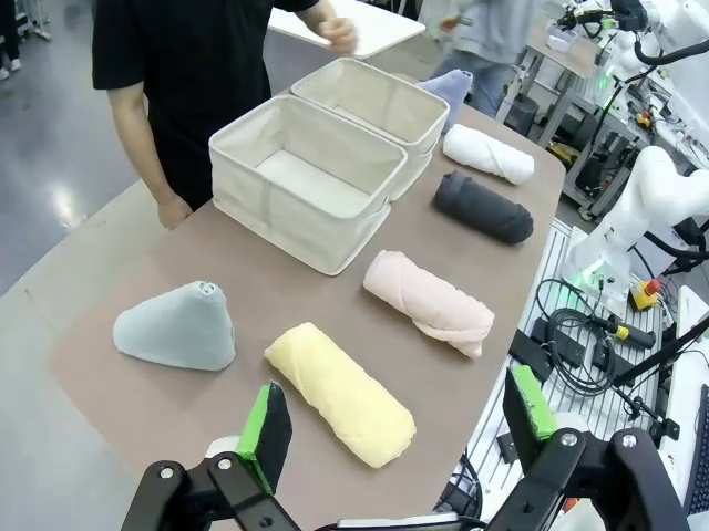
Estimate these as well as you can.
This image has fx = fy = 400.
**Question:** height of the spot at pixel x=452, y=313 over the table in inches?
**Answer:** 2.6 inches

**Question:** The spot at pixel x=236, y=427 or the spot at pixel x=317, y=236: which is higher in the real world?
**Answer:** The spot at pixel x=317, y=236

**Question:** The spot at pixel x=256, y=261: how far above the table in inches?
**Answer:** 0.0 inches

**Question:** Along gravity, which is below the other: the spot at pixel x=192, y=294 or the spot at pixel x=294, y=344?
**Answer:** The spot at pixel x=294, y=344

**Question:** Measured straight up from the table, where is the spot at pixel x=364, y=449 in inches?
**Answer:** 2.1 inches

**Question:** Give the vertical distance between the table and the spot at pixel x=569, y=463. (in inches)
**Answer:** 18.6 inches

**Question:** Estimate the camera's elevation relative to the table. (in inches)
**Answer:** 21.6 inches

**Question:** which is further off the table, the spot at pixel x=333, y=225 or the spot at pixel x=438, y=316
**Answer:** The spot at pixel x=333, y=225

